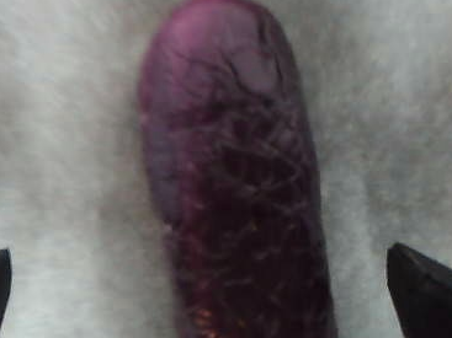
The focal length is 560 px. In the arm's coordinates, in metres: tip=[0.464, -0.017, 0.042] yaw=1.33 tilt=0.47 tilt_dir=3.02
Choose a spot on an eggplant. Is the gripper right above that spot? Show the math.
Eggplant: pixel (242, 226)
Where the gripper would land: (201, 265)
Error right in the picture ≈ 0.010 m
Error up in the picture ≈ 0.010 m
Picture right, in the arm's axes = (cos(yaw), sin(yaw)) = (cos(1.33), sin(1.33)) = (0.238, 0.971)
Picture up, in the arm's axes = (-sin(yaw), cos(yaw)) = (-0.971, 0.238)
Move = error right × picture right + error up × picture up = 0.010 × (0.238, 0.971) + 0.010 × (-0.971, 0.238) = (-0.007, 0.012) m
New position = tip + move = (0.464, -0.017) + (-0.007, 0.012) = (0.457, -0.005) m
Distance to move = √((-0.007)² + 0.012²) = 0.014 m
Lined up (within 0.02 m)? 0.014 < 0.02, so yes
